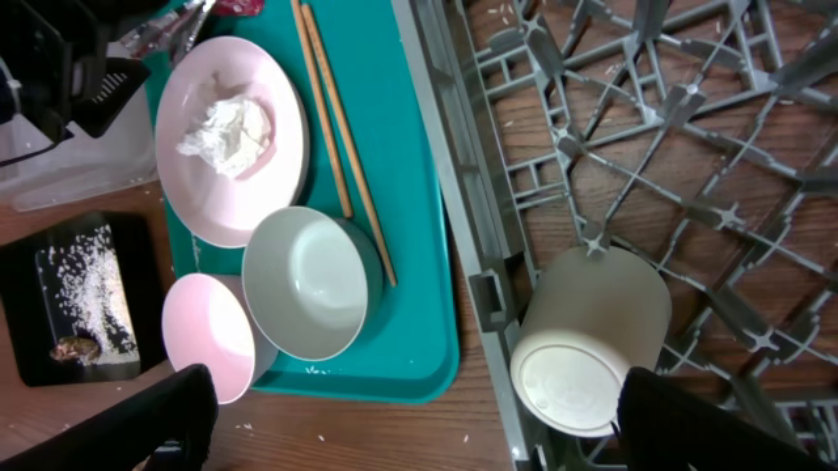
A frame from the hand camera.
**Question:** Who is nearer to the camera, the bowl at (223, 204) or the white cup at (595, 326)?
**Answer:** white cup

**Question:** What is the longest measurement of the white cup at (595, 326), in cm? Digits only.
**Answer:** 10.0

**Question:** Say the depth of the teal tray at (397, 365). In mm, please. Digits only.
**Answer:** 351

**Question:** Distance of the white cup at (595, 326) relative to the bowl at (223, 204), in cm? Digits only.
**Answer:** 35.3

